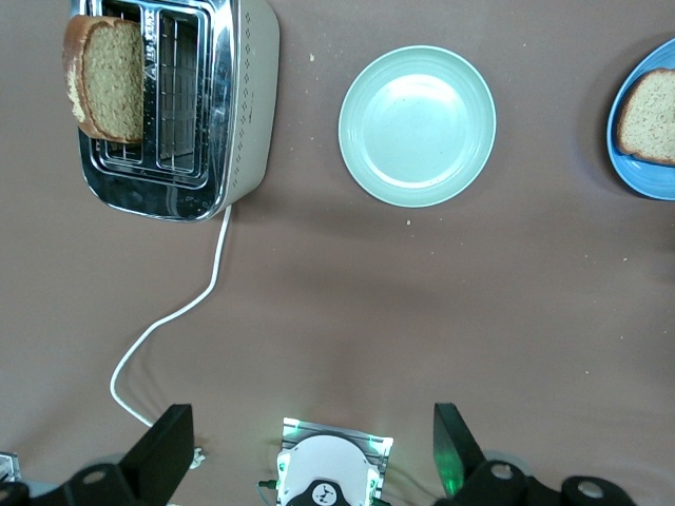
Which half of the photo should I crop off to keep the toaster, right or left?
Right.
Splitting the photo down the middle, which half would be wrong to throw away if the toaster is needed, right or left?
Left.
